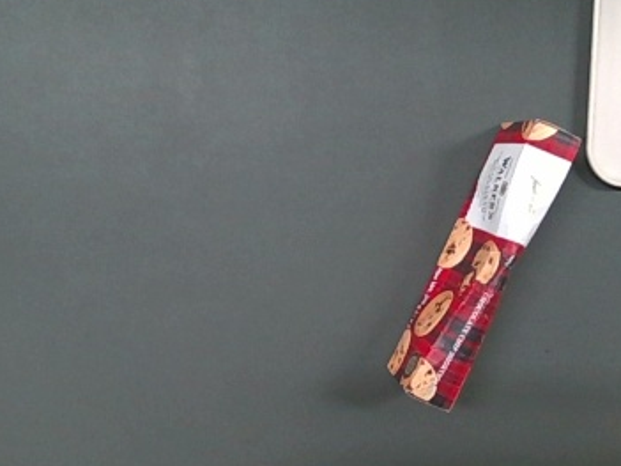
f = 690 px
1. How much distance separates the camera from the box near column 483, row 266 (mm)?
542 mm
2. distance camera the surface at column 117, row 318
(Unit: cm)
61.9 cm
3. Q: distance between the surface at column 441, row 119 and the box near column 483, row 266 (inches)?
5.6 in
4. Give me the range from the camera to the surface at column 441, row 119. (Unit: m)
0.607 m
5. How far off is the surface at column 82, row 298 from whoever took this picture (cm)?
61.8 cm
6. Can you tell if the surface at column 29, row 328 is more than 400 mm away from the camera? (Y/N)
Y
